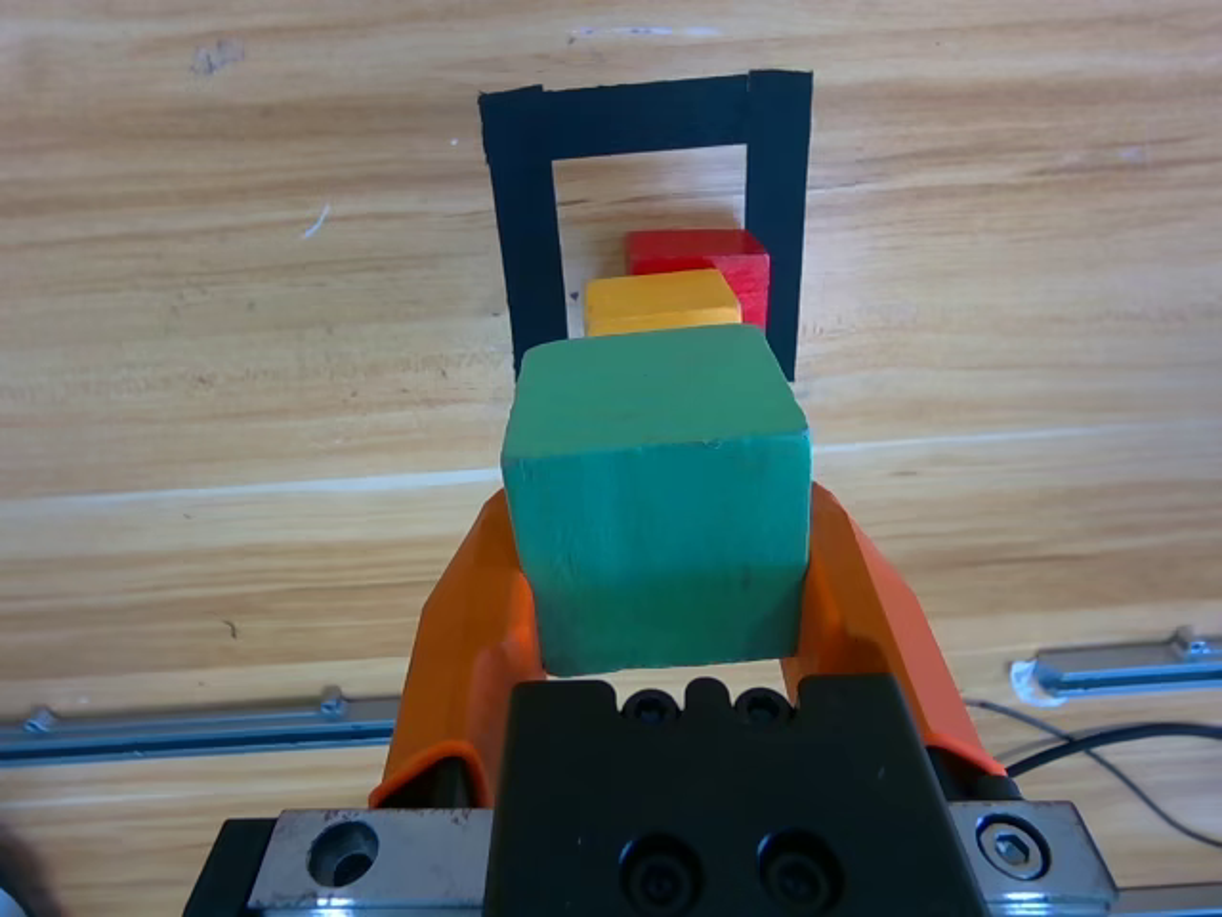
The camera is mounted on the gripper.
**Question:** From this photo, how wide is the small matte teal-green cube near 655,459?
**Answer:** 4.3 centimeters.

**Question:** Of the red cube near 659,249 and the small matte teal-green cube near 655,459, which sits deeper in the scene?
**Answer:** The red cube.

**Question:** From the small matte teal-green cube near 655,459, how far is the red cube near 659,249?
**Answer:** 13.8 centimeters.

